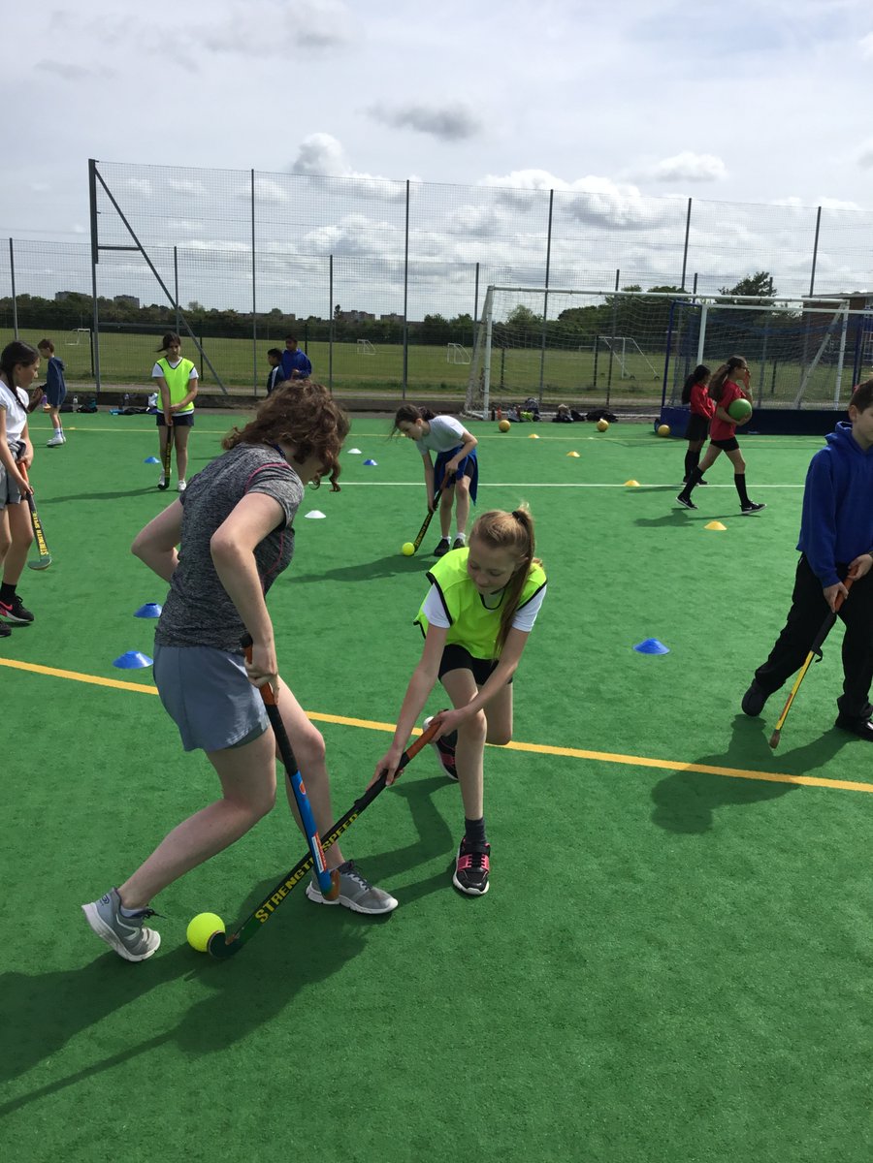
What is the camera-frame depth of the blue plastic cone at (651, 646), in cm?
625.8
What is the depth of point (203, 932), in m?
3.184
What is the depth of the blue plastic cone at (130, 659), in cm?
579.7
